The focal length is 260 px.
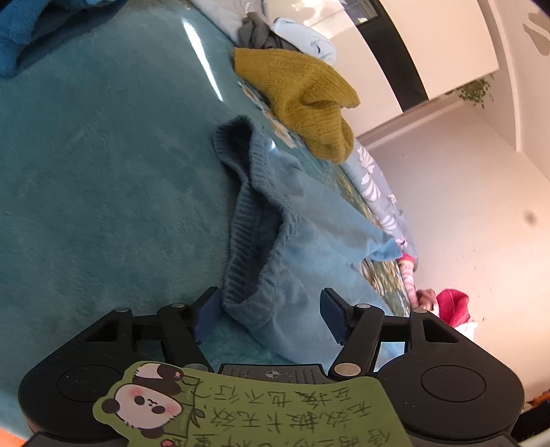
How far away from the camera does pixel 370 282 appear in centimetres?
50.2

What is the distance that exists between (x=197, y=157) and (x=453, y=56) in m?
2.373

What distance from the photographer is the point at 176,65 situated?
239 mm

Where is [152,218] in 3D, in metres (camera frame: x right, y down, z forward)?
(-0.070, -0.011, 0.140)

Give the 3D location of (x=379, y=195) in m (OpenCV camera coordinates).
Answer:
(0.410, -0.156, 0.923)

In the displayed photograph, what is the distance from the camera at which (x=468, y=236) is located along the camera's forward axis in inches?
77.37

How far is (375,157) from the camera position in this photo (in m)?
3.319

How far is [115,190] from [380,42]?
6.806ft

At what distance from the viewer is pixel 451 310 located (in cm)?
81.9

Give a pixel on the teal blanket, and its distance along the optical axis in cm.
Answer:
[86,172], 11.0 cm

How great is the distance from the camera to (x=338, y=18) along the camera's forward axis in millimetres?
1266

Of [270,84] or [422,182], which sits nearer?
[270,84]

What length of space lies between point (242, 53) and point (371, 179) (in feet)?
2.102

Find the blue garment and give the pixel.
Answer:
[309,223]

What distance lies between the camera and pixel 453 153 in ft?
8.034

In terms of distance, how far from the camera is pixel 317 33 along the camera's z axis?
485mm

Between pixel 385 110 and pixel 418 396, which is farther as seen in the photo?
pixel 385 110

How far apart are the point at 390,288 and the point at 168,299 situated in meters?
0.675

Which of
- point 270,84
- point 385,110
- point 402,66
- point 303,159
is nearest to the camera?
point 270,84
